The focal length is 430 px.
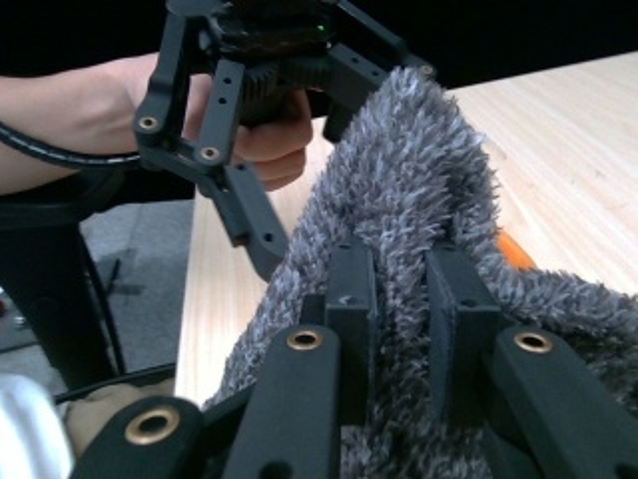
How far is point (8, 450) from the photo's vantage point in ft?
0.951

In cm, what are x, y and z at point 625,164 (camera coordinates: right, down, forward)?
(26.1, -6.4, 34.8)

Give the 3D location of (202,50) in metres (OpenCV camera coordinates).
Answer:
(-0.047, -0.077, 0.181)

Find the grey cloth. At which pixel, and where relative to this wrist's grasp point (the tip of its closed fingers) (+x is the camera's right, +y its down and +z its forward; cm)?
(407,200), offset (0.2, -1.7, -1.8)

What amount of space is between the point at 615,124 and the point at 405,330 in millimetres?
433

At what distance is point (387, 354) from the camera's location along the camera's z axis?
8.7cm

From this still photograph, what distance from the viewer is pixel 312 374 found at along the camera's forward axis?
0.061m

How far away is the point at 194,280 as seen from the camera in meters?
0.329

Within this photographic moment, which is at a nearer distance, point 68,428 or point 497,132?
point 68,428

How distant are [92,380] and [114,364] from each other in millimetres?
32

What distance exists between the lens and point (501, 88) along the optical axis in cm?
50.1

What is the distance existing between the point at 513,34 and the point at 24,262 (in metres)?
1.101

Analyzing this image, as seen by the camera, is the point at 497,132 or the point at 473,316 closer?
the point at 473,316

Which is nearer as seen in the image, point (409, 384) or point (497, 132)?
point (409, 384)

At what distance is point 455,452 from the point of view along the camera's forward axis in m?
0.085

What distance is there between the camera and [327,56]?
0.596ft

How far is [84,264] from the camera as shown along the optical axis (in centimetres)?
45.6
